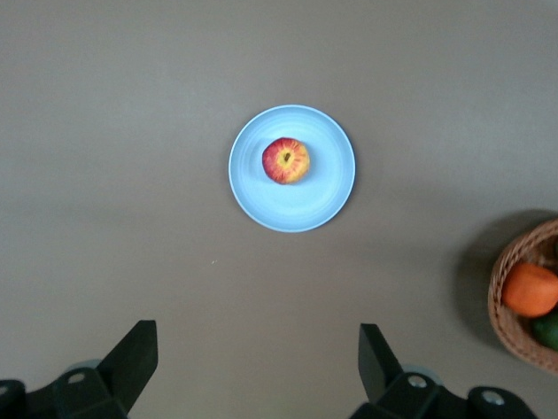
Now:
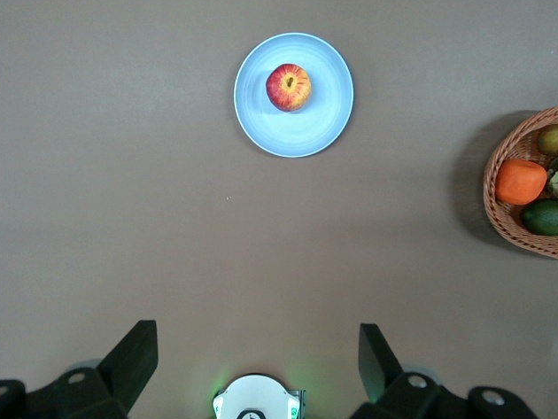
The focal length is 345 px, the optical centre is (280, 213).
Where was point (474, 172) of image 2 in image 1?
[481, 267]
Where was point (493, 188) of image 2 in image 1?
[500, 293]
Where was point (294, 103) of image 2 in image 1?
[289, 179]
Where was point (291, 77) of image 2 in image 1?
[289, 152]
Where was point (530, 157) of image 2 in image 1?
[545, 261]
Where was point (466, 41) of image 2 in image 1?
[482, 130]
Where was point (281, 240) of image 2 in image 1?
[264, 313]
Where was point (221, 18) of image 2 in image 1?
[226, 81]
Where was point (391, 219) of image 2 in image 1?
[385, 306]
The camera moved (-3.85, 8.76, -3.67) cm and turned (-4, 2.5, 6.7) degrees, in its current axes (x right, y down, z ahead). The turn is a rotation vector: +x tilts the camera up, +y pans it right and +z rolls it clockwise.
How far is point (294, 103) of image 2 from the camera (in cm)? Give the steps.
Same point in image 1: (289, 179)
Lens distortion: small
Corrected for the turn = (289, 179) rotated by (4, -2.5, -6.7) degrees = (269, 155)
Shift in y = 155 - 103 = 52 px
Pixels from centre = 155 - 213 = -58 px
Depth = (focal length * move down - pixels from centre * move ahead) / shift = (345 * 8.76 - (-58) * (-3.67)) / 52 = (3022.2 - 212.86) / 52 = 2809.34 / 52 = 54.0 cm
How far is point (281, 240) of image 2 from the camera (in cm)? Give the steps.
Same point in image 1: (264, 313)
Lens distortion: small
Corrected for the turn = (264, 313) rotated by (4, -2.5, -6.7) degrees = (260, 290)
Shift in y = 290 - 240 = 50 px
Pixels from centre = 290 - 213 = 77 px
Depth = (focal length * move down - pixels from centre * move ahead) / shift = (345 * 8.76 - 77 * (-3.67)) / 50 = (3022.2 - (-282.59)) / 50 = 3304.79 / 50 = 66.1 cm
